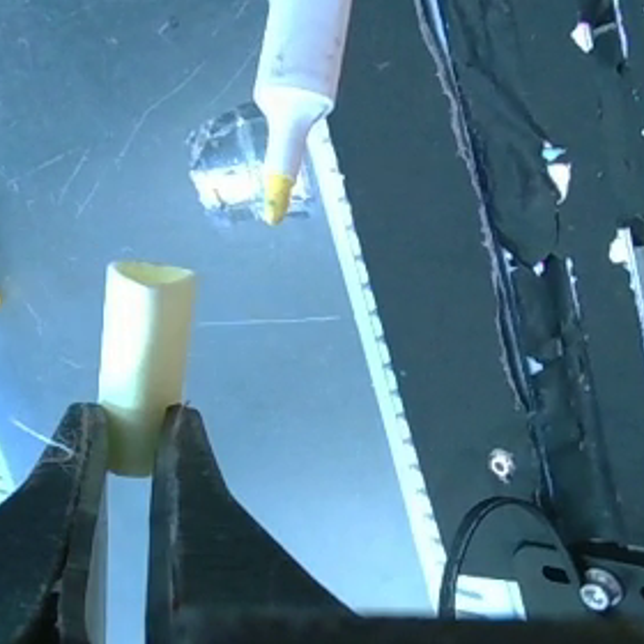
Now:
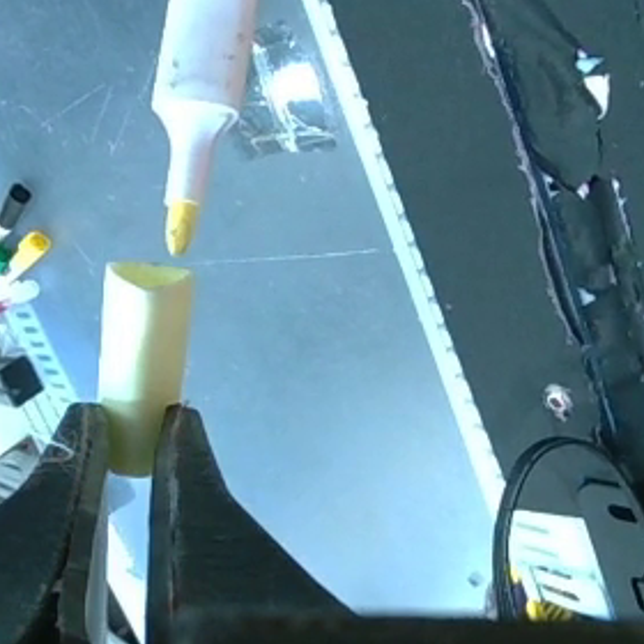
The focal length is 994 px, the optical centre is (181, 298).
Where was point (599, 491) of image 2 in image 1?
[534, 552]
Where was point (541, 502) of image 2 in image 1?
[478, 566]
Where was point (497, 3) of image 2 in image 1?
[475, 94]
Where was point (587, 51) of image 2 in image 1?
[552, 142]
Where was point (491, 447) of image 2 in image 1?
[431, 512]
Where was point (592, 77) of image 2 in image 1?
[555, 165]
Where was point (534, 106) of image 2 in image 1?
[500, 188]
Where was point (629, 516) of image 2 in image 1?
[561, 577]
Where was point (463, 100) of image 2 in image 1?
[435, 179]
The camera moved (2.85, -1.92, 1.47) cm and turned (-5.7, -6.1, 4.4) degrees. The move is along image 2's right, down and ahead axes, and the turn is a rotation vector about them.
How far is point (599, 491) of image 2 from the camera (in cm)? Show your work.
Same point in image 1: (534, 552)
Lens distortion: small
Without the rotation = (534, 552) rotated by (5.7, 6.1, -4.4) degrees = (666, 426)
Parallax in x = 666 - 599 = 67 px
Pixels from centre = 666 - 181 = 485 px
Depth = (focal length · move right - pixels from centre · move ahead) / parallax = (994 · 2.85 - 485 · 1.47) / 67 = (2832.9 - 712.95) / 67 = 2119.95 / 67 = 31.6 cm
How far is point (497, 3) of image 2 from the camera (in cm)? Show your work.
Same point in image 1: (475, 94)
Lens distortion: small
Without the rotation = (475, 94) rotated by (5.7, 6.1, -4.4) degrees = (582, -50)
Parallax in x = 582 - 497 = 85 px
Pixels from centre = 582 - 181 = 401 px
Depth = (focal length · move right - pixels from centre · move ahead) / parallax = (994 · 2.85 - 401 · 1.47) / 85 = (2832.9 - 589.47) / 85 = 2243.43 / 85 = 26.4 cm
